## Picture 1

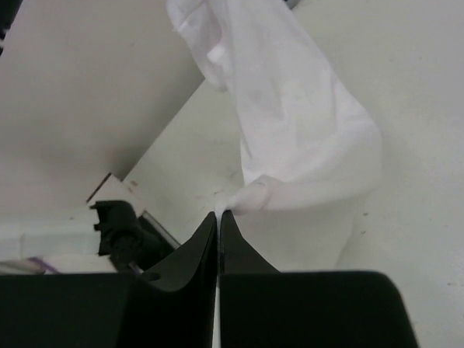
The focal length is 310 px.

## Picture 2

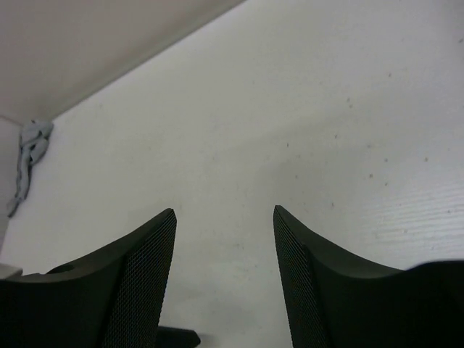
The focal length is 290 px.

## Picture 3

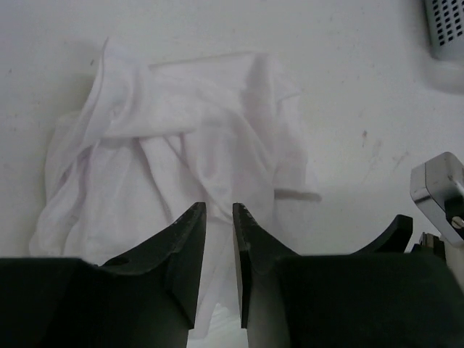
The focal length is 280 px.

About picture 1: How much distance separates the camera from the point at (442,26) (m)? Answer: 0.520
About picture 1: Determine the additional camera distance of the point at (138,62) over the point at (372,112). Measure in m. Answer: 0.242
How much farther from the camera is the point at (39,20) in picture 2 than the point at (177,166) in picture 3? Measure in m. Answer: 0.250
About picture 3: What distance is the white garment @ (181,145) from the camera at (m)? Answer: 0.254
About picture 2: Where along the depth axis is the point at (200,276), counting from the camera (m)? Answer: 0.326
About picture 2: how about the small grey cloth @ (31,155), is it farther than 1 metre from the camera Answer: No.
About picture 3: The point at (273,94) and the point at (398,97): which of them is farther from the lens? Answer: point at (398,97)
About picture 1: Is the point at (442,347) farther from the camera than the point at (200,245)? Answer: Yes.
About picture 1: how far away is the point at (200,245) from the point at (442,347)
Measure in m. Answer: 0.359
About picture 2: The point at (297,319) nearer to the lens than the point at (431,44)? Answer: Yes.
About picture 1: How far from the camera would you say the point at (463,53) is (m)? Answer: 0.476
